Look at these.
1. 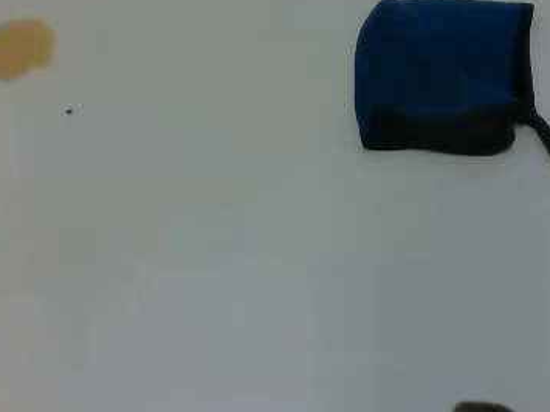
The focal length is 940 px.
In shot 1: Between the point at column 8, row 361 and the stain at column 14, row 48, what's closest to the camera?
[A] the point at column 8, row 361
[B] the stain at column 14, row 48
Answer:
A
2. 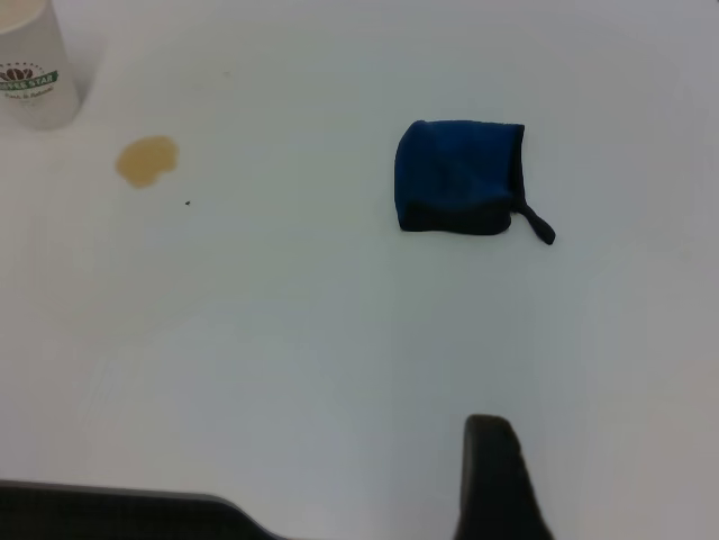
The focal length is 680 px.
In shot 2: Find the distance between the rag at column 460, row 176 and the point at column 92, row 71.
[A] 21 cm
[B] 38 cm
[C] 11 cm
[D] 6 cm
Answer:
B
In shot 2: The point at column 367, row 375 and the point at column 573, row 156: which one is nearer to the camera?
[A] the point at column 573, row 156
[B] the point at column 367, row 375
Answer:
B
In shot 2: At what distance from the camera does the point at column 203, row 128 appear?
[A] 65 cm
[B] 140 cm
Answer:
A
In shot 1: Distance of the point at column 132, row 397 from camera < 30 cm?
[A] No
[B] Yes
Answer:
A
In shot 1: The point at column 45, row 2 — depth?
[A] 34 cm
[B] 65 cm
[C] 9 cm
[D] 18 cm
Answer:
B
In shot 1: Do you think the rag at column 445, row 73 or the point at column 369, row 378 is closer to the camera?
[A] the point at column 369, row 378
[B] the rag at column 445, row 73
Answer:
A
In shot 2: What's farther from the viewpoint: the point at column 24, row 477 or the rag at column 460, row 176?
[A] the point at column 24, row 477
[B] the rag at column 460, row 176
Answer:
B
